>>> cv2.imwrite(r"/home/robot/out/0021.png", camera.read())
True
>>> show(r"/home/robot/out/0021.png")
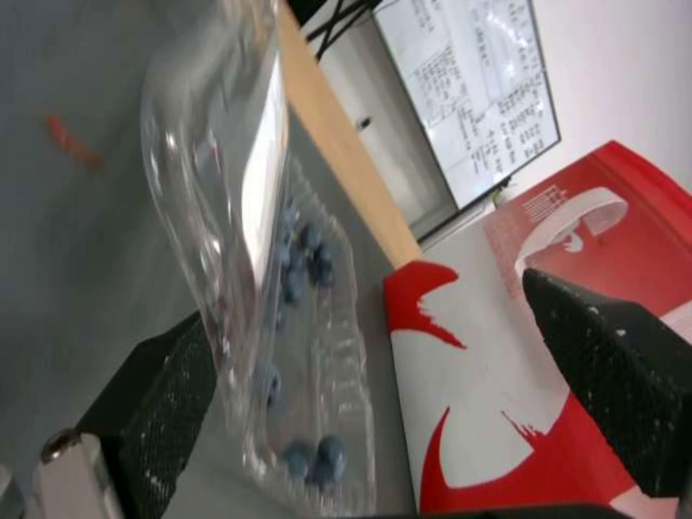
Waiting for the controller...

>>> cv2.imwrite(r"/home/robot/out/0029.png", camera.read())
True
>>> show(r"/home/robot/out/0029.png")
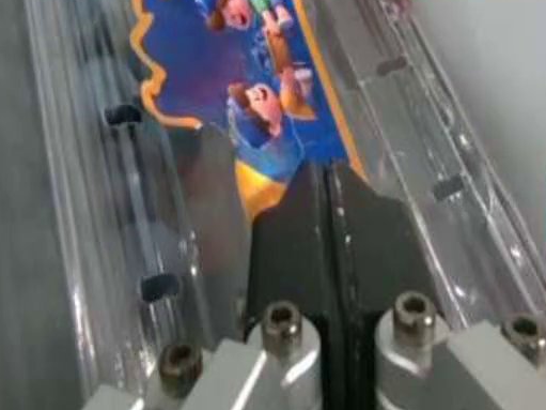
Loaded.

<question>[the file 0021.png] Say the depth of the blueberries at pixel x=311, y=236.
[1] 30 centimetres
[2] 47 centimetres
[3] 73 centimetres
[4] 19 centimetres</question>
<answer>1</answer>
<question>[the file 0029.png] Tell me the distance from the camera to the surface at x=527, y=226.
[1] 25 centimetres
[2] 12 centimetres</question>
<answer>1</answer>
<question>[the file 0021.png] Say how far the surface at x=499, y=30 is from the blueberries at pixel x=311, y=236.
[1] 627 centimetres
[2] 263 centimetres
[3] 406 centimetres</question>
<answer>2</answer>
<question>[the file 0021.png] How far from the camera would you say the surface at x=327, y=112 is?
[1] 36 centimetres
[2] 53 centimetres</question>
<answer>2</answer>
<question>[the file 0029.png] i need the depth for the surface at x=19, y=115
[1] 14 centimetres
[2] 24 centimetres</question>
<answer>1</answer>
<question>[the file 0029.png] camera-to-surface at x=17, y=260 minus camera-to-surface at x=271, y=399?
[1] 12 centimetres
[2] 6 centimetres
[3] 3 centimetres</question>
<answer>3</answer>
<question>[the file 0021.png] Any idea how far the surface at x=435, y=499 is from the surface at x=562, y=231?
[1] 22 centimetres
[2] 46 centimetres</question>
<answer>1</answer>
